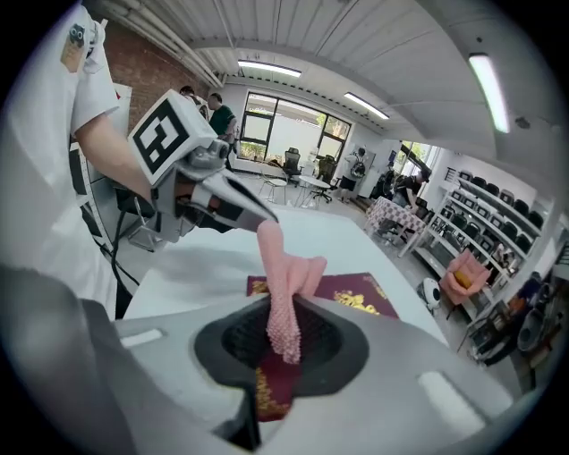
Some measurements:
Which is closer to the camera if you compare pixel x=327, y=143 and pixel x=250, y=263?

pixel x=250, y=263

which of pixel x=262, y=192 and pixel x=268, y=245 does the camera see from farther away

pixel x=262, y=192

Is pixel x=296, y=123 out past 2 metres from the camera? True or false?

true

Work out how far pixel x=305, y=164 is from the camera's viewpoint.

about 4.05 metres

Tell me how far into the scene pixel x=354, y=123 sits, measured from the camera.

about 3.55 metres

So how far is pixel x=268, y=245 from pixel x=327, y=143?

about 5.30 metres

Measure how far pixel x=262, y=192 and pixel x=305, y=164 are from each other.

about 1.90 metres

